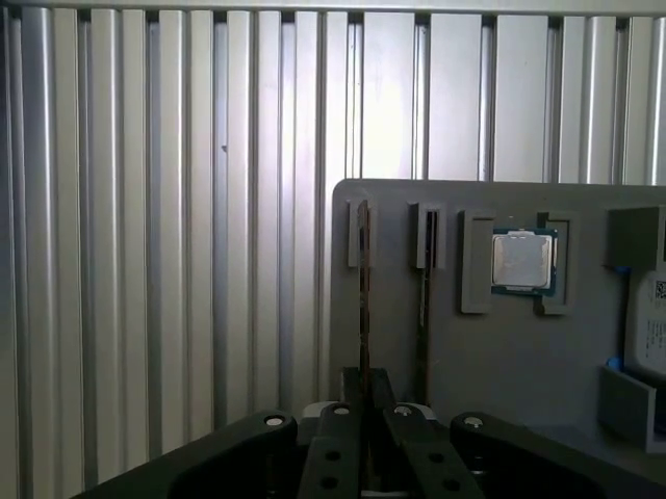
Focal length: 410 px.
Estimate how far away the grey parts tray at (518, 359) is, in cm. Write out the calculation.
Physical size ~ 17.0 cm
Opposite edges: (332, 301), (622, 310)
Apparent size = sqrt((622 - 332)**2 + (310 - 301)**2) = 290 px
Depth = focal length * physical size / apparent size = 410 * 17.0 / 290 = 24.0 cm
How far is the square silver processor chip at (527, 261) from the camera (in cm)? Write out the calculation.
Physical size ~ 3.3 cm
Opposite edges: (492, 261), (554, 261)
Apparent size = 554 - 492 = 62 px
Depth = focal length * physical size / apparent size = 410 * 3.3 / 62 = 21.8 cm
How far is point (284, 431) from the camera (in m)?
0.104
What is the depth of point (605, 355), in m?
0.240
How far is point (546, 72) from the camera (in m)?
0.241
